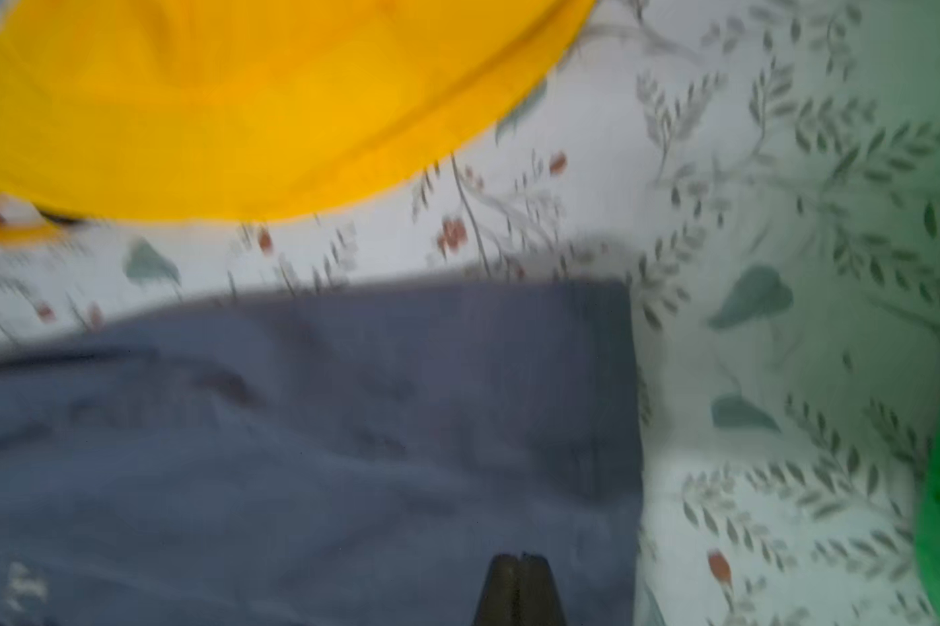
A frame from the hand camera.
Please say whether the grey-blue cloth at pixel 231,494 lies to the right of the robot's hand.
no
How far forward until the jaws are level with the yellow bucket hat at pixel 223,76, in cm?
15.7
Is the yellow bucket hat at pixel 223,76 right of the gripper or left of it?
left
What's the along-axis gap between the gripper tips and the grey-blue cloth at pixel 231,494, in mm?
57
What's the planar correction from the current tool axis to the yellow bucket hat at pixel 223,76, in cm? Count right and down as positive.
[-13.1, -9.2]
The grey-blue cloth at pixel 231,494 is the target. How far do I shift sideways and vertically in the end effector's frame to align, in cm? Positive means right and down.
[-10.5, 3.5]
